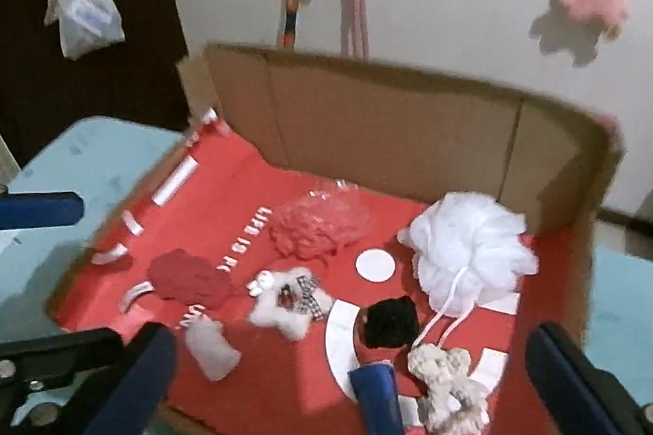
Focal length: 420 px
If a horizontal line sweeps down the photo from its top edge, which would it touch first, the pale red puff or the black pom?
Answer: the pale red puff
Scanning this photo from top to bottom, which do you reach first, the black pom or the blue roll?
Answer: the black pom
